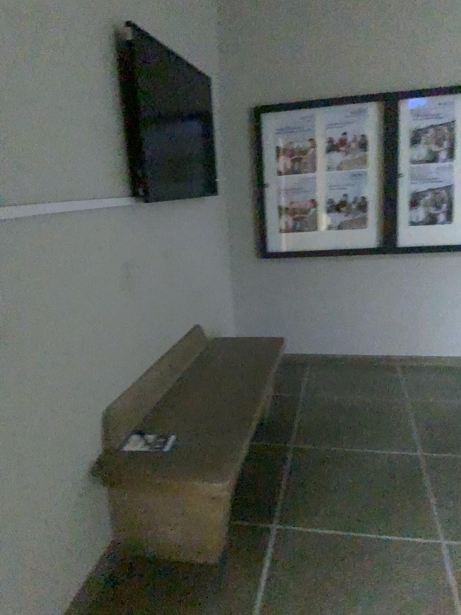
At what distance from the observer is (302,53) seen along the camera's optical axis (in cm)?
365

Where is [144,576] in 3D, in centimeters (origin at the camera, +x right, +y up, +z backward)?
(-33, -105, -196)

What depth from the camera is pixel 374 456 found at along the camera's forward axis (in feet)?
8.88

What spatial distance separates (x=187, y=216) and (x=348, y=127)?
140 centimetres

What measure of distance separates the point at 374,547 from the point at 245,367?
1.12m

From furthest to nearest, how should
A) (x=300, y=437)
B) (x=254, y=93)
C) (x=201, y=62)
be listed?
(x=254, y=93)
(x=201, y=62)
(x=300, y=437)

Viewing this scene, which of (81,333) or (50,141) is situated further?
(81,333)

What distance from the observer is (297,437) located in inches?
116

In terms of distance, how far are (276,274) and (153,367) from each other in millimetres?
1697

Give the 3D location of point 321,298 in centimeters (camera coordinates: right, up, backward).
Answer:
(73, 2, -403)

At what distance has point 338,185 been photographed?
380 centimetres

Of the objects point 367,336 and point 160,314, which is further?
point 367,336

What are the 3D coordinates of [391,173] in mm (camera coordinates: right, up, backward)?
(1165, 919, -3678)

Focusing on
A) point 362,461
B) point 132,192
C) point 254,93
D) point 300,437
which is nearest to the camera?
point 132,192

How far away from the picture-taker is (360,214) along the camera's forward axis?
3.81 metres

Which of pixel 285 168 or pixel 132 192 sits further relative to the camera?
pixel 285 168

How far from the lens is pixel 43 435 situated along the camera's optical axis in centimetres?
168

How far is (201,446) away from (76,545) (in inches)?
22.4

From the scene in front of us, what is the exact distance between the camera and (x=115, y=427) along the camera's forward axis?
6.94 ft

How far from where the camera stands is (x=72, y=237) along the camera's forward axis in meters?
1.87

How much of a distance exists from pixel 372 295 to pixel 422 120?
1300 mm

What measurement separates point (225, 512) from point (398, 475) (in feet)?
2.96

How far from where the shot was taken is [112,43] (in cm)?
221
